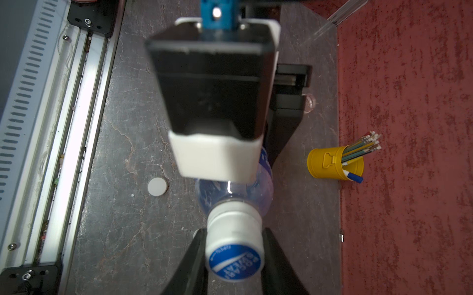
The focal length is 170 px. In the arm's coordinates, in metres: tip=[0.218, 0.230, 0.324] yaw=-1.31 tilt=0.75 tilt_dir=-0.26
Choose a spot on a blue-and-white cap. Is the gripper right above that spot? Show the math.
Blue-and-white cap: at (234, 260)
Going straight down, the gripper lands at: (234, 238)
Error right in the picture ~ -0.009 m
Error up in the picture ~ -0.001 m
Picture right, in the arm's axes = (cos(yaw), sin(yaw)) = (cos(-1.31), sin(-1.31)) = (0.258, -0.966)
Picture up, in the arm's axes = (-sin(yaw), cos(yaw)) = (0.966, 0.258)
Move = error right * picture right + error up * picture up = -0.009 * (0.258, -0.966) + (-0.001) * (0.966, 0.258) = (-0.003, 0.008) m
Target = tip + move = (0.218, 0.230) + (-0.003, 0.008) = (0.215, 0.238) m
Length of the move = sqrt((-0.003)**2 + 0.008**2) = 0.009 m
Lined up (within 0.02 m)? 0.009 < 0.02, so yes
